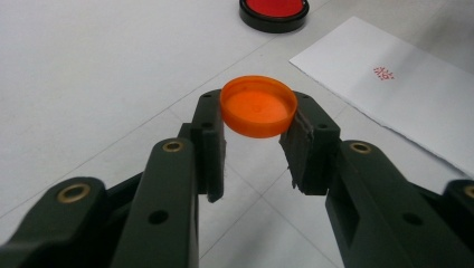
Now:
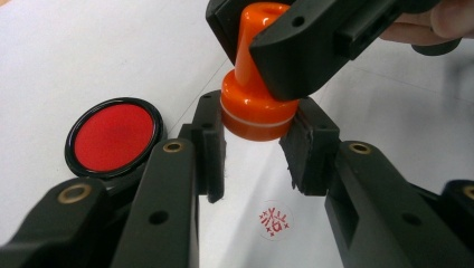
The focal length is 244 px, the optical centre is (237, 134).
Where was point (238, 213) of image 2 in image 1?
[357, 65]
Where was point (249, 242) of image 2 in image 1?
[365, 80]
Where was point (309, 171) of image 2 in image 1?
on the gripper
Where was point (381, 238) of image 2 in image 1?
on the gripper
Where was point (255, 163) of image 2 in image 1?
[370, 44]
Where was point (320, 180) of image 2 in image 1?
on the gripper
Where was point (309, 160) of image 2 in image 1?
on the gripper
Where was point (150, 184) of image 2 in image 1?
on the gripper
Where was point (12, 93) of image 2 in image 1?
out of view
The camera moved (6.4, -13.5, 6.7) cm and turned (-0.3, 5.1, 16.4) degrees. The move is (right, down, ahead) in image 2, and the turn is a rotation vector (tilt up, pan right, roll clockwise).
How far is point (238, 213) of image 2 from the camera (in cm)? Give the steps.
Same point in image 1: (357, 65)
Lens distortion: small
Without the rotation = (357, 65) rotated by (0.3, -5.1, -16.4) degrees = (308, 39)
Disparity in y = 39 − 213 = -174 px
Pixels from centre = 39 − 134 = -95 px
Depth = (focal length × move down − pixels from centre × move ahead) ÷ disparity = (244 × (-13.5) − (-95) × 6.7) ÷ (-174) = (-3294 − (-636.5)) ÷ (-174) = -2657.5 ÷ (-174) = 15.3 cm
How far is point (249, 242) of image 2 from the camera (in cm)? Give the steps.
Same point in image 1: (365, 80)
Lens distortion: small
Without the rotation = (365, 80) rotated by (0.3, -5.1, -16.4) degrees = (319, 51)
Disparity in y = 51 − 242 = -191 px
Pixels from centre = 51 − 134 = -83 px
Depth = (focal length × move down − pixels from centre × move ahead) ÷ disparity = (244 × (-13.5) − (-83) × 6.7) ÷ (-191) = (-3294 − (-556.1)) ÷ (-191) = -2737.9 ÷ (-191) = 14.3 cm
